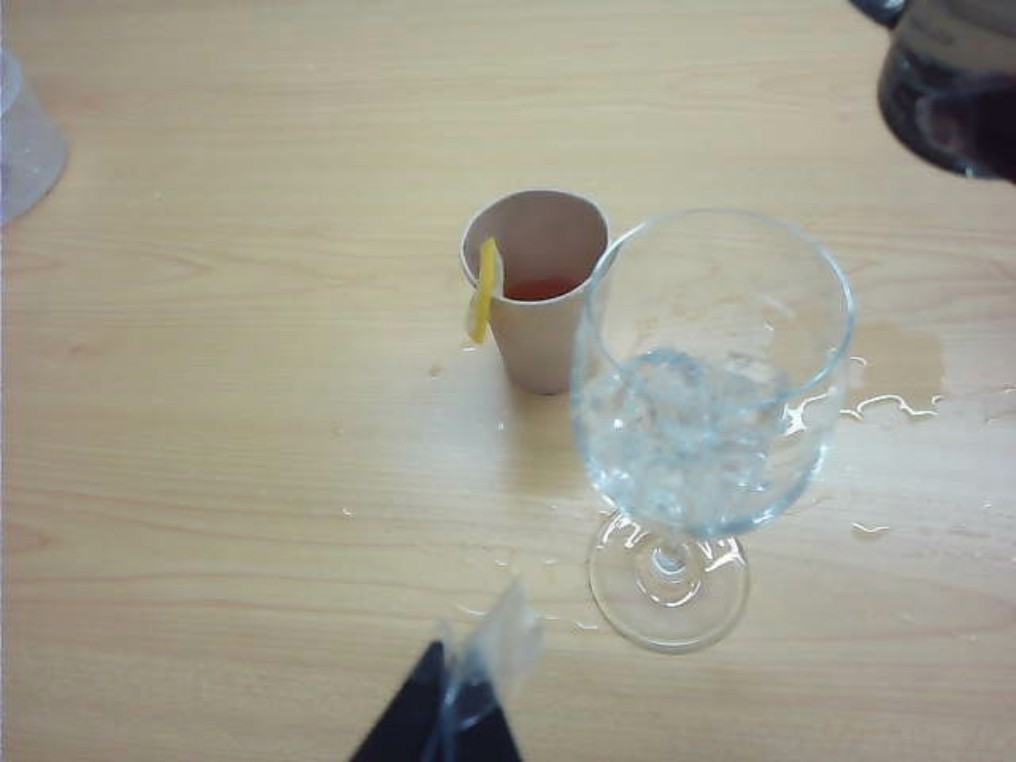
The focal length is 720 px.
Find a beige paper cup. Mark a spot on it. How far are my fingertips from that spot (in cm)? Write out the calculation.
Where the fingertips would meet: pixel (450, 671), depth ~ 9.5 cm
Beige paper cup: pixel (551, 237), depth ~ 38.1 cm
Forward = object depth - fingertip depth = 38.1 - 9.5 = 28.6 cm
Right of the fingertips ~ 2.5 cm
Down from the fingertips ~ -11.5 cm
Straight-line distance = sqrt(forward**2 + right**2 + down**2) = sqrt(28.6**2 + 2.5**2 + (-11.5)**2) = 30.9 cm
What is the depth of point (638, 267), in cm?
19.8
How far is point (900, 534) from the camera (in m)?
0.34
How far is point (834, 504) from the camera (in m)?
0.35
